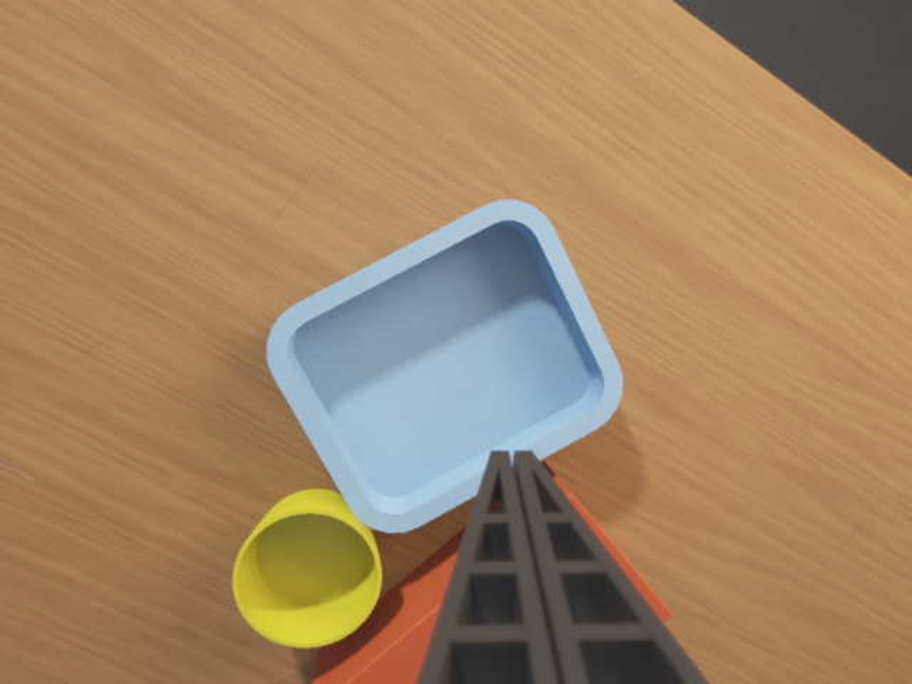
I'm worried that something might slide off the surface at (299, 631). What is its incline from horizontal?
84°
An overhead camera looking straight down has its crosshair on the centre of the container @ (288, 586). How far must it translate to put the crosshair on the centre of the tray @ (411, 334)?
96 mm
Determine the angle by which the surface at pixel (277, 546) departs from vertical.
90°
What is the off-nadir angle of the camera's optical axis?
10°
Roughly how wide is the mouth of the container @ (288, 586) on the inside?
52 mm
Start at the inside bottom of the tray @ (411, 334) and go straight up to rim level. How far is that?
18 mm
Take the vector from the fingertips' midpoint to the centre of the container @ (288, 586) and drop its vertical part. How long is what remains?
94 mm
